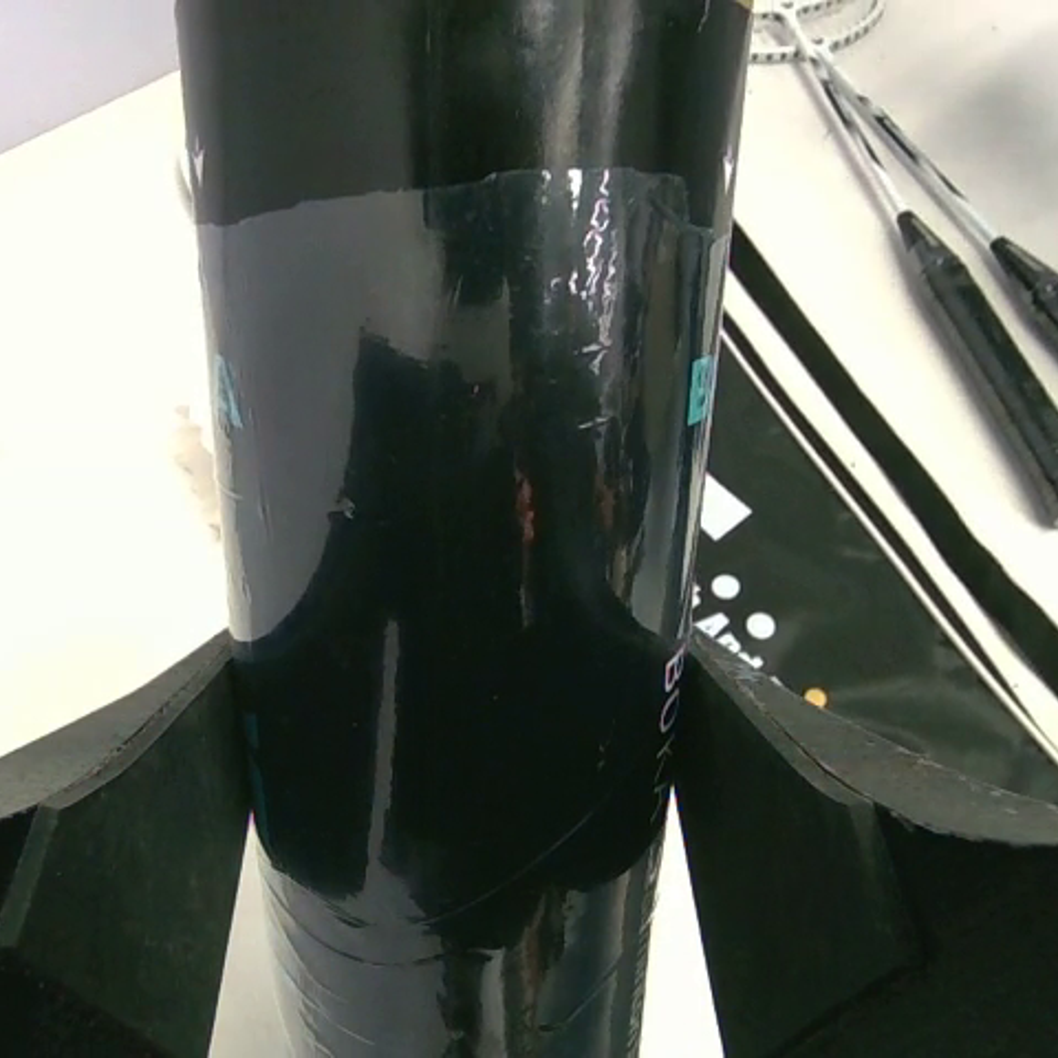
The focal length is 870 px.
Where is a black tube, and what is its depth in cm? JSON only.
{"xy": [463, 199], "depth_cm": 8.1}
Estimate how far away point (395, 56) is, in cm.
7.6
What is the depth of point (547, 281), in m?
0.085
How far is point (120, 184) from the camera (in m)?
0.557
